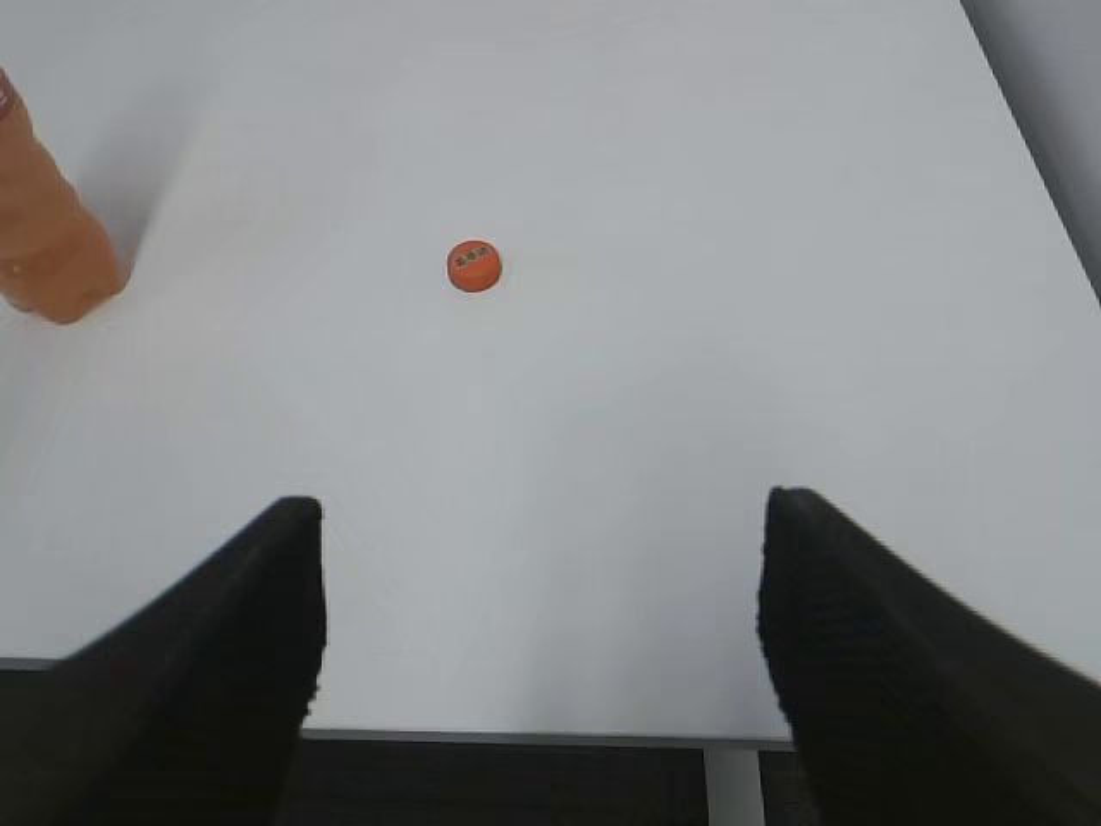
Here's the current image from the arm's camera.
Can you estimate how wide the cap actually is? A rough figure will do.
3 cm.
